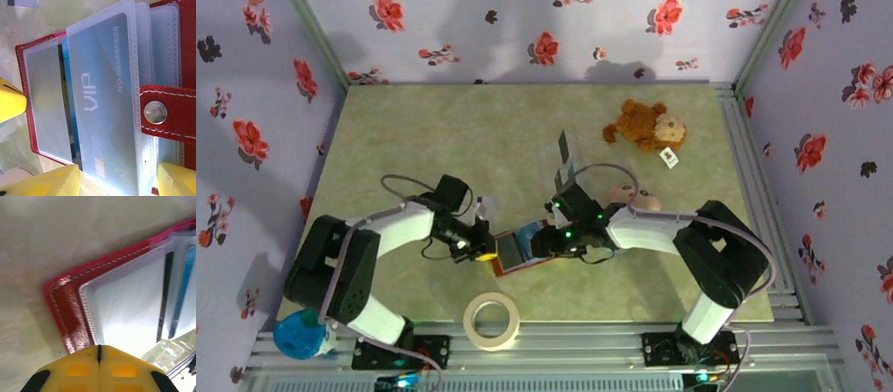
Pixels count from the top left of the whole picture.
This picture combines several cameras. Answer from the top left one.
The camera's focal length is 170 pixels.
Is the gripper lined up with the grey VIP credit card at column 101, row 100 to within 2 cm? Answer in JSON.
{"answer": false}

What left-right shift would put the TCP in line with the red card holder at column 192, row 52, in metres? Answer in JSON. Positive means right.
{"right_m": 0.030}

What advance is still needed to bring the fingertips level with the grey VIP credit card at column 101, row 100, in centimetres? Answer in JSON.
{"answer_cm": 1.1}

